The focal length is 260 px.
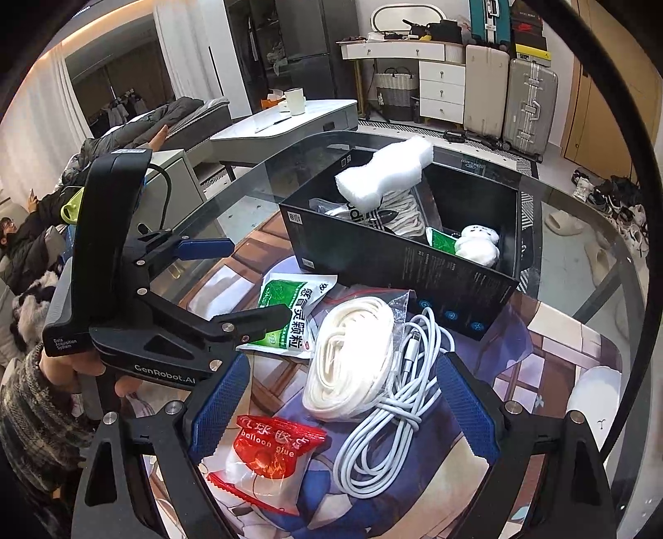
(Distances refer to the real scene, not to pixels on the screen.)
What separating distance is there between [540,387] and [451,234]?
6.70 inches

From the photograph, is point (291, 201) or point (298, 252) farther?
point (298, 252)

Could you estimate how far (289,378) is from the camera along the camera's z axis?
17.4 centimetres

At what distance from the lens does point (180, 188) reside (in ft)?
1.817

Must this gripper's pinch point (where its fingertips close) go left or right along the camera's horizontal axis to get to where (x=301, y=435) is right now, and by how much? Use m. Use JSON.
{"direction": "left", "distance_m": 0.026}

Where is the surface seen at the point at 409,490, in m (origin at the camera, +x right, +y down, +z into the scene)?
(0.041, 0.126, 0.117)

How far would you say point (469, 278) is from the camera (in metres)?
0.137

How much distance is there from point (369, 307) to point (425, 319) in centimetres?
3.8

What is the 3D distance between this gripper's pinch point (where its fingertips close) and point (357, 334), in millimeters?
31

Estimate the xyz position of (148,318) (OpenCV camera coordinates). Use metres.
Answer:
(-0.101, 0.016, 0.103)

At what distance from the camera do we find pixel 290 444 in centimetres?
12.3

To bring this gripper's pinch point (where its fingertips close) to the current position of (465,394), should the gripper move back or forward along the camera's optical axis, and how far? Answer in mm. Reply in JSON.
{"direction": "back", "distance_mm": 49}

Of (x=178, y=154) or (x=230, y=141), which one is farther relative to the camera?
(x=230, y=141)

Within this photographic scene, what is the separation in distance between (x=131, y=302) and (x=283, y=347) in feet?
0.369

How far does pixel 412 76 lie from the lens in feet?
4.454

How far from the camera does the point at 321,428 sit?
150mm

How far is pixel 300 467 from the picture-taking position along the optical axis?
4.86 inches

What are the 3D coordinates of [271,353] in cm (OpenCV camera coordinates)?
(-5.6, 5.1, 18.7)

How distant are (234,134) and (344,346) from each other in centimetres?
117.5

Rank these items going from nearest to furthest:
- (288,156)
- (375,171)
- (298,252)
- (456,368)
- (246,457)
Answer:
(456,368)
(246,457)
(375,171)
(298,252)
(288,156)

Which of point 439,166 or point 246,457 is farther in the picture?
point 439,166

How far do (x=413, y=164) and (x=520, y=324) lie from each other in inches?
6.29

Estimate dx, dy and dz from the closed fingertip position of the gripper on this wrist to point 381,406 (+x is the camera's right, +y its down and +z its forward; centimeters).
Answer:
(2.0, 3.0, 0.2)

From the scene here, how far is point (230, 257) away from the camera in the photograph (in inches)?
10.28

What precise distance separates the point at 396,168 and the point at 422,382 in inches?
6.18

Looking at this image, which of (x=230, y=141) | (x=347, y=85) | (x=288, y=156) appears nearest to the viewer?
(x=288, y=156)

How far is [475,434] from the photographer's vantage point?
68 millimetres
